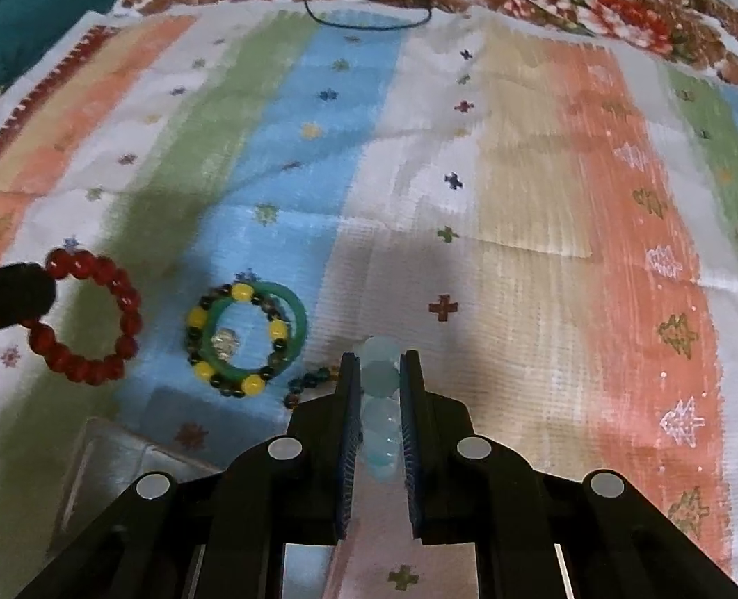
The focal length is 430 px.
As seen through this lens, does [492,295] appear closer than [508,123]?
Yes

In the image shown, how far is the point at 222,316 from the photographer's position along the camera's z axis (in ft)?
0.94

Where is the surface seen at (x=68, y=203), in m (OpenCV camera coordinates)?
(-0.300, -0.088, 0.342)

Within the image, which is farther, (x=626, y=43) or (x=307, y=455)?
(x=626, y=43)

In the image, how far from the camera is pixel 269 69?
1.439ft

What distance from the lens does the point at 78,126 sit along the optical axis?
41.0 centimetres

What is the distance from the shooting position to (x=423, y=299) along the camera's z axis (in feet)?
0.94

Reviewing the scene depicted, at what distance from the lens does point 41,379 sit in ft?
0.83

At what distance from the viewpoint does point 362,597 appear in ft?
0.63

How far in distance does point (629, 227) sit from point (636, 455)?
0.626ft

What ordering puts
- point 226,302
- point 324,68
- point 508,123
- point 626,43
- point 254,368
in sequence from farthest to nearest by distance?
point 626,43
point 324,68
point 508,123
point 226,302
point 254,368

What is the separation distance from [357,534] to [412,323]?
136 mm

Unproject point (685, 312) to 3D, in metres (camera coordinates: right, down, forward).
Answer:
(0.248, 0.015, 0.271)

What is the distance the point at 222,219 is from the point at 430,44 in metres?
0.34

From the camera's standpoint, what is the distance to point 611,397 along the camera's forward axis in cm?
24.6

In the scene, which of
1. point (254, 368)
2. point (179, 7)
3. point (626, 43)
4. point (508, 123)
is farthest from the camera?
point (179, 7)

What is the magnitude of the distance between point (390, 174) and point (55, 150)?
406mm

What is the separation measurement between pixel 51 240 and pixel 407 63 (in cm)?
42.1

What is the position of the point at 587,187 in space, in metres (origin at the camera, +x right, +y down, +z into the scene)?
(0.193, -0.096, 0.334)

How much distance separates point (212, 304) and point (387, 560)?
0.20 meters

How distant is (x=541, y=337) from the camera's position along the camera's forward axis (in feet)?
0.88

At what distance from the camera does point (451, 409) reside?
0.10 m

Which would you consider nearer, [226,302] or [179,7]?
[226,302]
